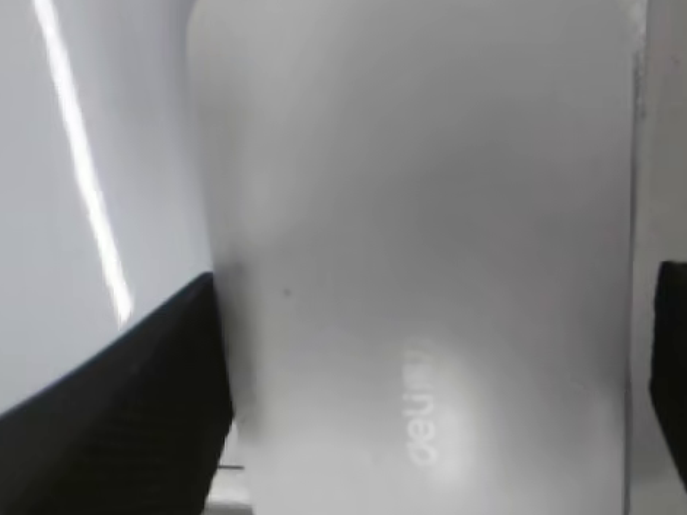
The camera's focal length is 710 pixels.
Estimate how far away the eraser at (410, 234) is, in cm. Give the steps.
True size ≈ 6.3 cm
Edge pixels: (212, 234), (629, 234)
Size in the image = 629 − 212 = 417 px
Depth = focal length × true size / size in the image = 710 × 6.3 / 417 = 10.7 cm
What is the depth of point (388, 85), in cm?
10.1
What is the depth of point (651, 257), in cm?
15.0
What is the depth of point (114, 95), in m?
0.138
